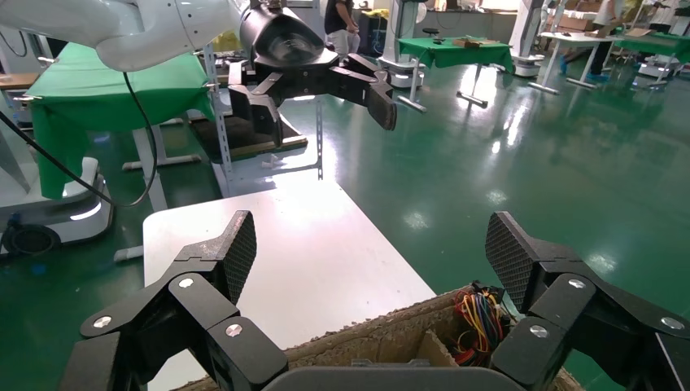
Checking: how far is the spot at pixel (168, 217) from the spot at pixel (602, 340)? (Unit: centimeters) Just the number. 98.7
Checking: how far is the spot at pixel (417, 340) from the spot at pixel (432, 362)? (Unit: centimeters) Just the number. 3.0
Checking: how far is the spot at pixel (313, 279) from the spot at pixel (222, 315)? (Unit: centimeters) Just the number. 68.7
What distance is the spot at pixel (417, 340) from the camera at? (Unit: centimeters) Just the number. 42.9
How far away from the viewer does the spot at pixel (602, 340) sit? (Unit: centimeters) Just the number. 9.2
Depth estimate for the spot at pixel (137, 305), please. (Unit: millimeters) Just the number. 91
